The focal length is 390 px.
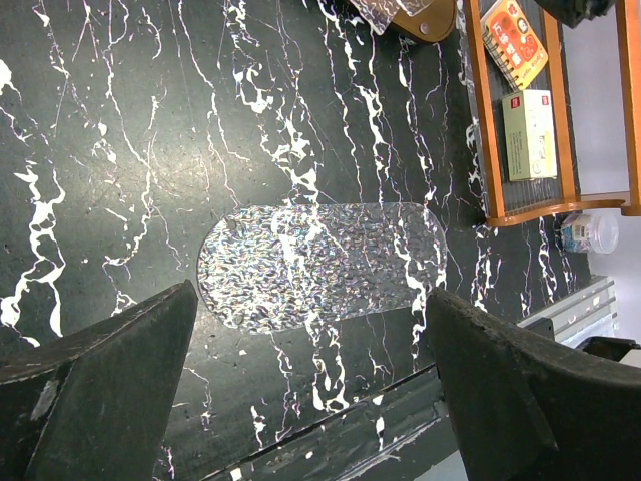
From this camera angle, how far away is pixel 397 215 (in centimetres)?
43.9

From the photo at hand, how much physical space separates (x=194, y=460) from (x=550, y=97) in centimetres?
57.7

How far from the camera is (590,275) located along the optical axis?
643mm

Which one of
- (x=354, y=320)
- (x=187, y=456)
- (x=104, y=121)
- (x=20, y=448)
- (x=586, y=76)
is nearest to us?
(x=20, y=448)

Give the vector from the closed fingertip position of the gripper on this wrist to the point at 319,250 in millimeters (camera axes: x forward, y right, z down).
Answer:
(242, 9, -12)

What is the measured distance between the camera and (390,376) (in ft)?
1.438

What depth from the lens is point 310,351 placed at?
0.389m

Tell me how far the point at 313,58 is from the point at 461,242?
279mm

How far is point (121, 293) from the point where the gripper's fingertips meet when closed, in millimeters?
216

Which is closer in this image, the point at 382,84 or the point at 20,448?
the point at 20,448

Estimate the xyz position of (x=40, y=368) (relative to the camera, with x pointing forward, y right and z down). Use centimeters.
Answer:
(7.0, -4.9, 2.3)

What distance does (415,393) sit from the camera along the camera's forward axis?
1.506 feet

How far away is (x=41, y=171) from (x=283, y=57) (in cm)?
22.8

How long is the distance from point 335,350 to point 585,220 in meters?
0.437

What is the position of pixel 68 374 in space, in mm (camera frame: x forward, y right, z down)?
(73, -46, 25)

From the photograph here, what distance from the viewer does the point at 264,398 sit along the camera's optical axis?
0.366 meters

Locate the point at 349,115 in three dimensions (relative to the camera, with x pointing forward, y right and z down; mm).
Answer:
(407, 37, -132)

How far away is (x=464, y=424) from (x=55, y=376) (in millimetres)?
101

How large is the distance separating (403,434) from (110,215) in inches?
15.18

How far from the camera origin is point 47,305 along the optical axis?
282mm

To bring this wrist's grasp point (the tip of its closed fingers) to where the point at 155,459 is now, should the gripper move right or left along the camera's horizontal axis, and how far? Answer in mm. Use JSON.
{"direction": "left", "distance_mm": 44}

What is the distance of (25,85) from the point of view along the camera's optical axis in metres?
0.274

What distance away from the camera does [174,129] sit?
1.060 feet

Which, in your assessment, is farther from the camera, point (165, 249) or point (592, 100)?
point (592, 100)

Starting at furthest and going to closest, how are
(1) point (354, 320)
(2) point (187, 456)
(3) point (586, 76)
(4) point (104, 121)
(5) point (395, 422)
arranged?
(3) point (586, 76) → (5) point (395, 422) → (1) point (354, 320) → (2) point (187, 456) → (4) point (104, 121)

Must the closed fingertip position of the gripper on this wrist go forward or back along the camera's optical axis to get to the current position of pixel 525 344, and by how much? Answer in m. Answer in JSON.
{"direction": "back", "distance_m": 0.062}

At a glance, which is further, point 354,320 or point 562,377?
point 354,320
